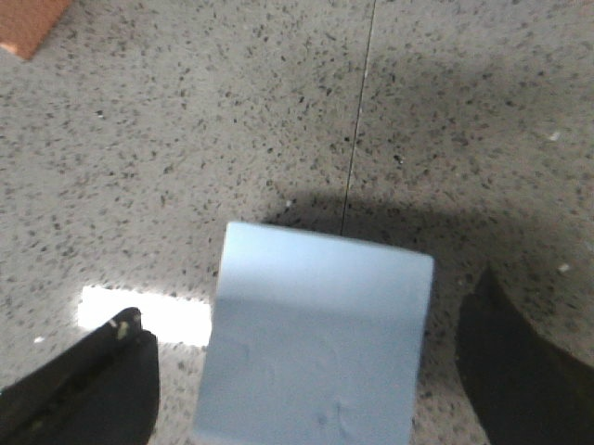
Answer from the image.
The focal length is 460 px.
Q: Distance from camera to the point at (428,400) minus distance to the point at (322,384): what is it?
a. 2.2 inches
b. 4.6 inches
c. 9.8 inches
A: a
Q: quick q: the point at (277,199) under 5 inches from the cam?
a. Yes
b. No
A: b
Q: Give me the depth of the point at (430,20).
a. 13.3 inches
b. 41.5 inches
c. 7.5 inches
d. 23.5 inches
A: c
